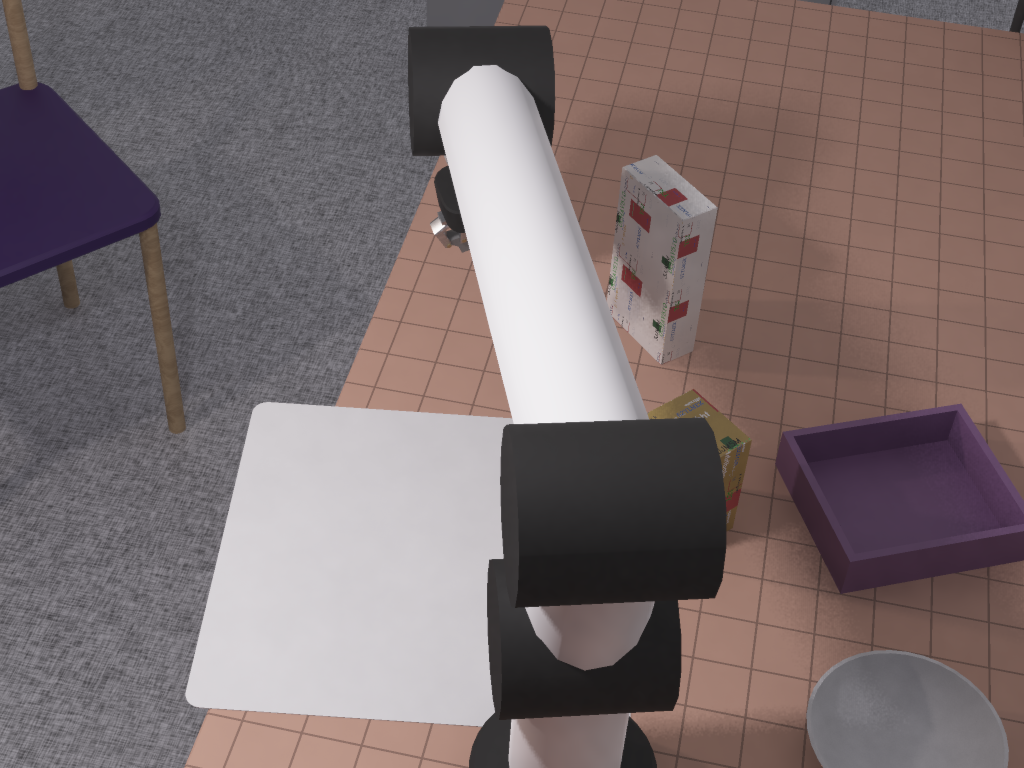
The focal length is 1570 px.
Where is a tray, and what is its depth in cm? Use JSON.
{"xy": [902, 497], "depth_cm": 139.8}
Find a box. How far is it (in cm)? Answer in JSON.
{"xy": [660, 258], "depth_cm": 144.2}
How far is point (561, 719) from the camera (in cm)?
103.8
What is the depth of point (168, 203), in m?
3.028
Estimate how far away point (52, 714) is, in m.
2.194
